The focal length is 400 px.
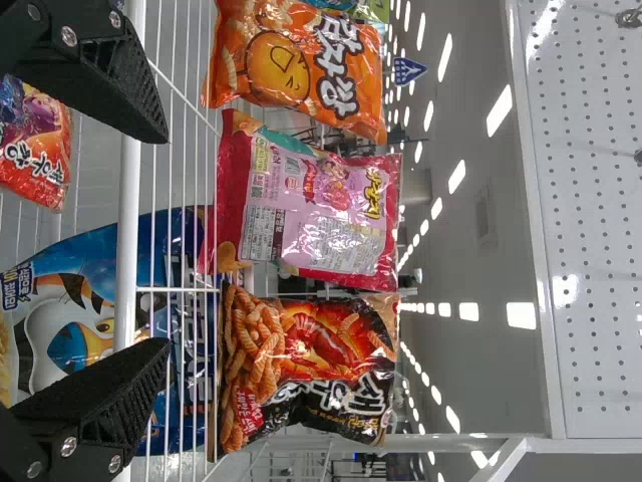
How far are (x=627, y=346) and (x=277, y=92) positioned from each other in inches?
18.93

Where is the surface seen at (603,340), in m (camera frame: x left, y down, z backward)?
(-0.315, 0.116, -0.444)

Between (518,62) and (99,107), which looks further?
(518,62)

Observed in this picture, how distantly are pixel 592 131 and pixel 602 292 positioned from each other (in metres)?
0.19

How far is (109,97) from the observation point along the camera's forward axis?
0.12 meters

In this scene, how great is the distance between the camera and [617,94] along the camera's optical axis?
1.562ft

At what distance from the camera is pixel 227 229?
40.2 cm

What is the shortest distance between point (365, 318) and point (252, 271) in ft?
0.52

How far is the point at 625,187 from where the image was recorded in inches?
18.18

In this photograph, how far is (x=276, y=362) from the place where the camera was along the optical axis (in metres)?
0.39

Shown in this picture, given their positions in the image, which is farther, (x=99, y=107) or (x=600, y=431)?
(x=600, y=431)

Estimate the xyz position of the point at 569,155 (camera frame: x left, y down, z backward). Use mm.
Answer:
(-294, -101, -474)

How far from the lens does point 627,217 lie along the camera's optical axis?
1.501 feet

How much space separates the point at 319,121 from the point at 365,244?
152 millimetres

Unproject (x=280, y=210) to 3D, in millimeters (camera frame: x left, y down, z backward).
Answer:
(46, -29, -405)

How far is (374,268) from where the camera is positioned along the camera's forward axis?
481 mm

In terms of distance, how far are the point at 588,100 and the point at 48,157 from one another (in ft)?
2.16

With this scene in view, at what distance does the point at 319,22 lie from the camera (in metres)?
0.45

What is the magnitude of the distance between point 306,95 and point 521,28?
299 millimetres

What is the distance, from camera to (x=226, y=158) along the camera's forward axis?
0.41m

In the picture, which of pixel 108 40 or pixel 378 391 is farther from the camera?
pixel 378 391
